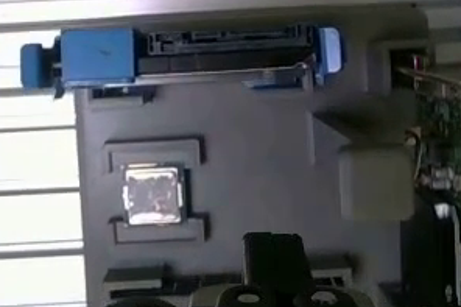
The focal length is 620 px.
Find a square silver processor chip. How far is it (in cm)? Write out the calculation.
Location: (154, 187)
Opposite edges: (153, 165), (153, 225)
Size in the image = 225 - 165 = 60 px
True size ~ 3.5 cm
Distance = focal length * true size / size in the image = 620 * 3.5 / 60 = 36.2 cm
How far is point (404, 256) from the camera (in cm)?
34.8
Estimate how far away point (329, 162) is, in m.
0.360
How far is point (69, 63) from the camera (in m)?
0.220
